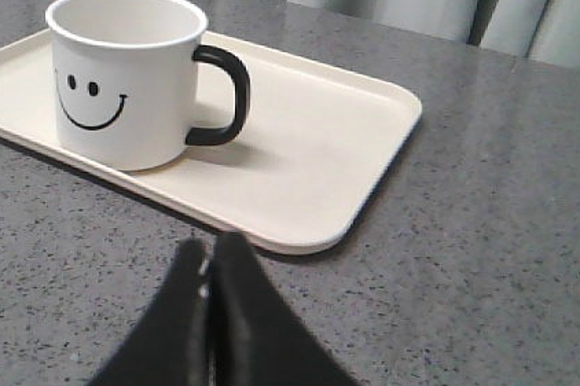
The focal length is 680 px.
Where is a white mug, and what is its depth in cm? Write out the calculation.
Pixel: (128, 50)
Edge pixels: (55, 86), (244, 66)
Span in the image = √((244 - 55)² + (86 - 66)²) = 190 px
Real span ≈ 10.9 cm
Depth = focal length × real span / span in the image = 680 × 10.9 / 190 = 39.0 cm
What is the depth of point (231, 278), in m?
0.096
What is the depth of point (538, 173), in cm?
44.6
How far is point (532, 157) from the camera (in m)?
0.465
